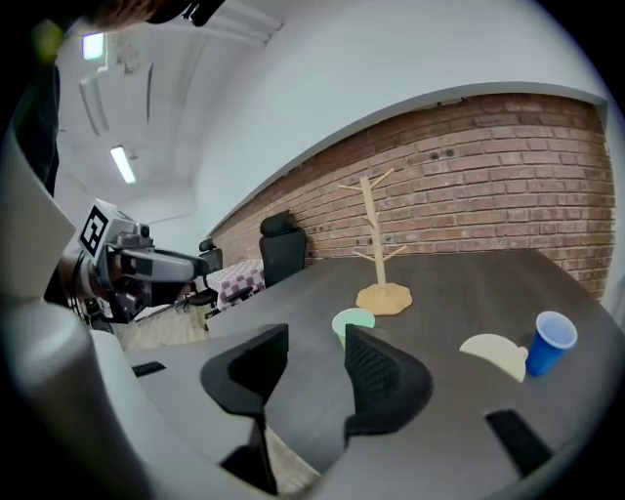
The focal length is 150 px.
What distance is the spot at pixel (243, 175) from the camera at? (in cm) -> 126.8 cm
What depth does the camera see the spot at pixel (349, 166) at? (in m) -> 0.767 m
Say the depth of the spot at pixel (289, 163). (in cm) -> 88.1 cm
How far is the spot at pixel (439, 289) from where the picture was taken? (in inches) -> 14.2 in
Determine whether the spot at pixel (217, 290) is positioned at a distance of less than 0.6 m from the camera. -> No
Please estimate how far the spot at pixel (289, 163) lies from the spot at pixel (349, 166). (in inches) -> 15.5 in
